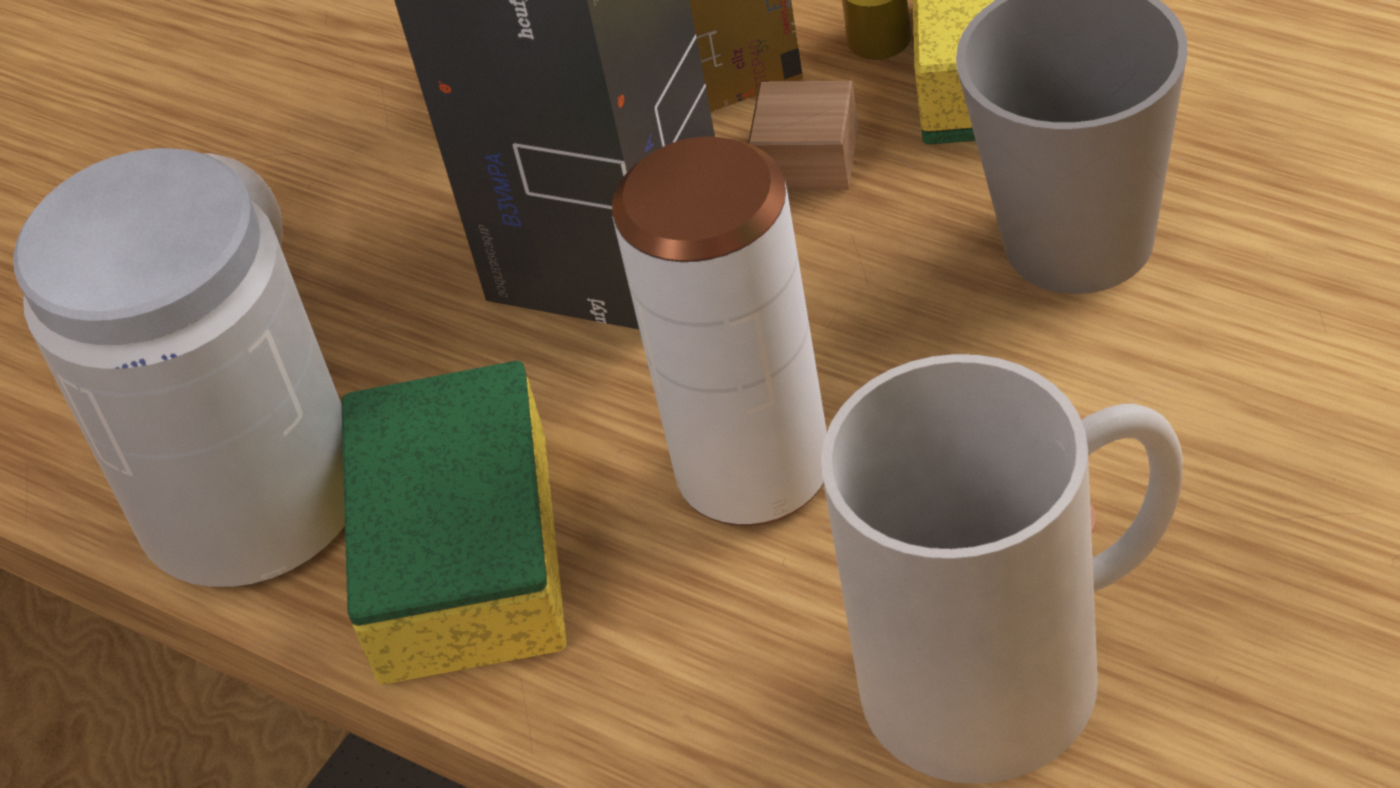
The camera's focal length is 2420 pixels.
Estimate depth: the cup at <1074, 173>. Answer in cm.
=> 80.4cm
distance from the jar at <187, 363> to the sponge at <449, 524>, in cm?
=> 9.9cm
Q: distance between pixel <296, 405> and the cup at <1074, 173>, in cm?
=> 26.7cm
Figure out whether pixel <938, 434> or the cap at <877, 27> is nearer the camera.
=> pixel <938, 434>
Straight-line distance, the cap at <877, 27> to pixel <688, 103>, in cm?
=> 12.3cm
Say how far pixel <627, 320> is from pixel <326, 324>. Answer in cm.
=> 11.7cm
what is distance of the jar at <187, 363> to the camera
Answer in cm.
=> 74.0cm
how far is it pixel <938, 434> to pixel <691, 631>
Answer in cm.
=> 11.8cm
